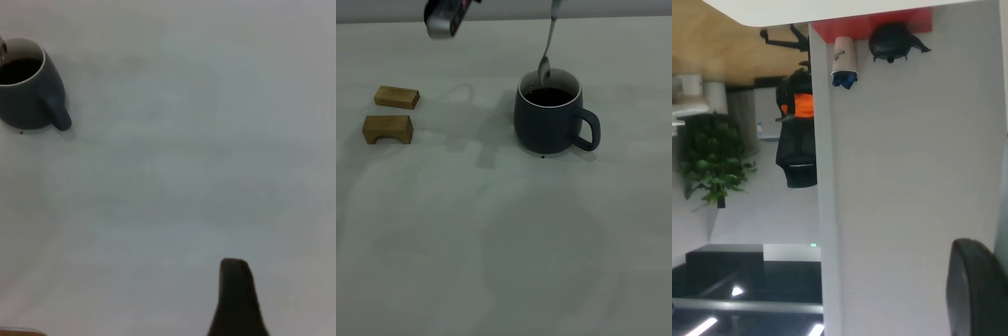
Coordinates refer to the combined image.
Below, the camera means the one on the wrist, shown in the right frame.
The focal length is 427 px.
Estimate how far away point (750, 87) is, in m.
5.225
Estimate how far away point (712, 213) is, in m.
5.388
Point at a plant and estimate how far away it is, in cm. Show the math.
Location: (714, 165)
Opposite edges: (677, 166), (745, 149)
Apparent span = √((745 - 677)² + (166 - 149)²) = 70 px
Real span ≈ 79.2 cm
Distance from the camera = focal length · real span / apparent span = 427 · 79.2 / 70 = 483.1 cm
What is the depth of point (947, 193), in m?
1.528
